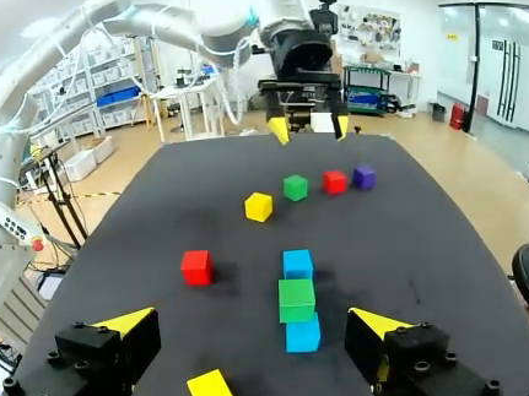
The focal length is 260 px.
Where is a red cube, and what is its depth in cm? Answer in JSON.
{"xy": [198, 266], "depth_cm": 28.8}
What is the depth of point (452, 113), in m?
3.273
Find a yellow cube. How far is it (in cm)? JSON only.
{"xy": [211, 395], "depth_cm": 17.1}
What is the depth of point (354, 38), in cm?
341.2
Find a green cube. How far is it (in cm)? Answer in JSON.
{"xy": [296, 292], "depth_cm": 21.8}
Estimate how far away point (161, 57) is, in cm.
351.2
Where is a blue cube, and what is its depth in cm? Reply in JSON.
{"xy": [298, 267], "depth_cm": 27.9}
